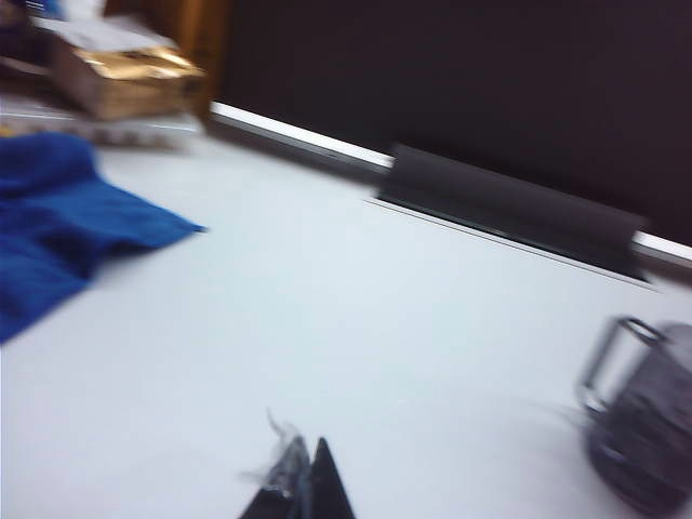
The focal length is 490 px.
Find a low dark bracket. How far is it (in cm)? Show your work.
Pixel: (508, 205)
Endpoints: (389, 169), (633, 248)
Size in the image = sqrt((633 - 389)^2 + (248 - 169)^2) = 256 px
Real size ≈ 35.9 cm
Distance from the camera = focal length * real size / size in the image = 490 * 35.9 / 256 = 68.7 cm
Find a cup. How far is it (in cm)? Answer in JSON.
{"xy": [647, 423], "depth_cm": 29.3}
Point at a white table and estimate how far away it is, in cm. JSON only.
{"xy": [323, 324], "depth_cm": 39.0}
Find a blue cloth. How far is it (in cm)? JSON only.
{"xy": [64, 231], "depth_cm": 36.8}
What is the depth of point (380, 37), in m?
0.681
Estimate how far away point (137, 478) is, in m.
0.246
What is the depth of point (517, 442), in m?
0.330
